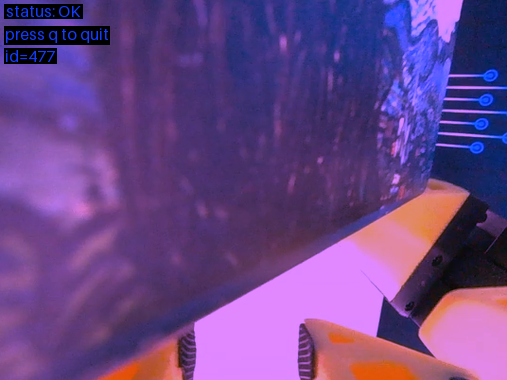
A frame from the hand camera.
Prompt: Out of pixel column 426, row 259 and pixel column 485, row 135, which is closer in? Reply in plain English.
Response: Looking at pixel column 426, row 259 and pixel column 485, row 135, what sits nearer the lens is pixel column 426, row 259.

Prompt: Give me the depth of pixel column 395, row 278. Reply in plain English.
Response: The range from the camera to pixel column 395, row 278 is 161 mm.

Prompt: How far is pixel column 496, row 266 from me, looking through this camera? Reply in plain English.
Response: The range from the camera to pixel column 496, row 266 is 154 mm.

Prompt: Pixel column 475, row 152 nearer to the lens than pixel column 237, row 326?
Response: No.

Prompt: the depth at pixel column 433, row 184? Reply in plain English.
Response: The z-distance from the camera to pixel column 433, row 184 is 159 mm.

